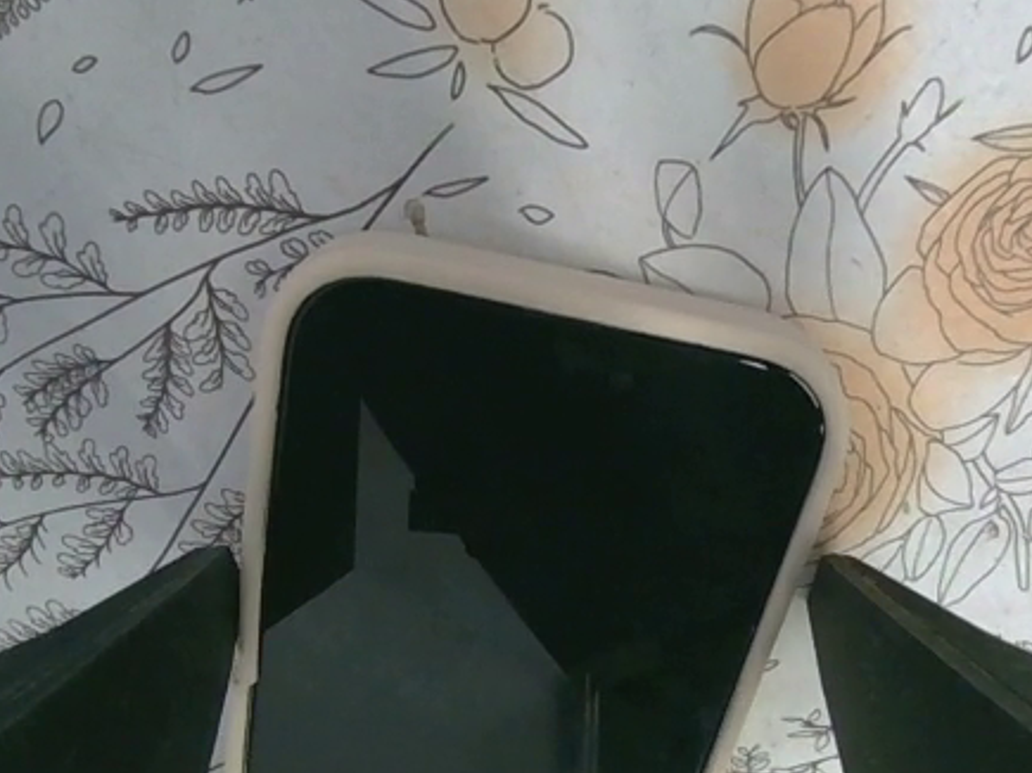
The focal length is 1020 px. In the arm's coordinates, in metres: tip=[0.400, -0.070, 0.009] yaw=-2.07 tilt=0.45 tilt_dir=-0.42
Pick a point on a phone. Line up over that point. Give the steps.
Phone: at (549, 444)
Spot straight below the gripper: (528, 570)
Gap right in the image ≈ 0.003 m
Gap up in the image ≈ 0.022 m
Image right, in the arm's axes = (cos(yaw), sin(yaw)) = (cos(-2.07), sin(-2.07)) = (-0.479, -0.878)
Image up, in the arm's axes = (-sin(yaw), cos(yaw)) = (0.878, -0.479)
Move = gap right × image right + gap up × image up = 0.003 × (-0.479, -0.878) + 0.022 × (0.878, -0.479) = (0.018, -0.013) m
Goal = tip + move = (0.400, -0.070) + (0.018, -0.013) = (0.418, -0.083) m
Distance to move = √(0.018² + (-0.013)²) = 0.022 m
Lined up before the move (within 0.02 m)? 0.022 ≥ 0.02, so no
